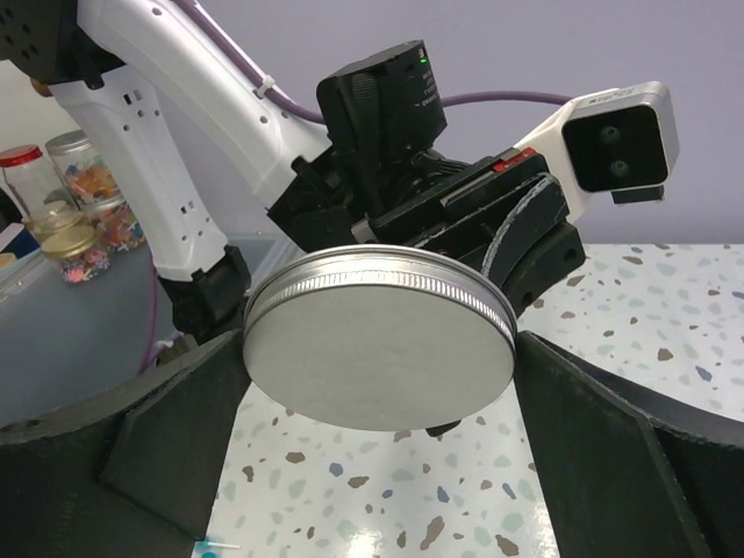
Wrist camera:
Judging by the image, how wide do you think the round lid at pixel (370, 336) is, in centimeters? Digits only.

7.4

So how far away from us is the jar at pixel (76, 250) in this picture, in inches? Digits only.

28.7

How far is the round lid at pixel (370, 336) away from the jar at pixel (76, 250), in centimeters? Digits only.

78.1

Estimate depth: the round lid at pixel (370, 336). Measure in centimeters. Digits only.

12.3

